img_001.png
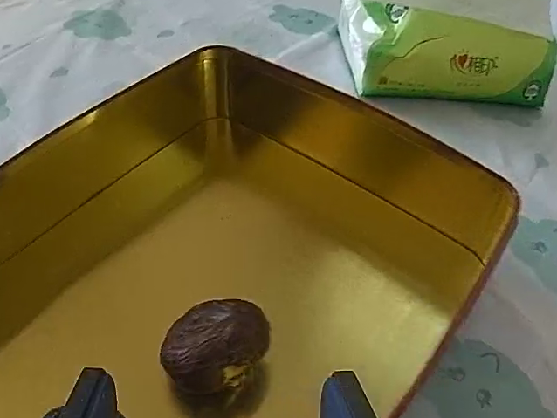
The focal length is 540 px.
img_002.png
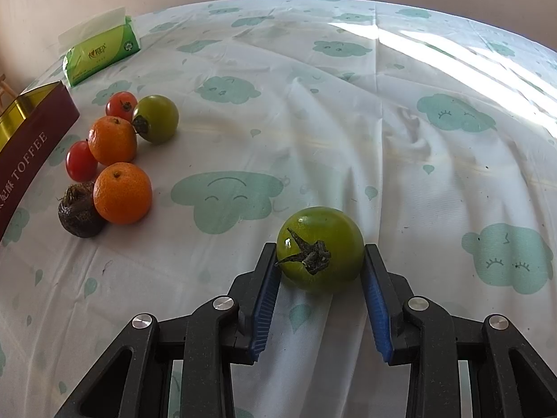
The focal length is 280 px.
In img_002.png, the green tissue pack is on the left.
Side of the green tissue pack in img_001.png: right.
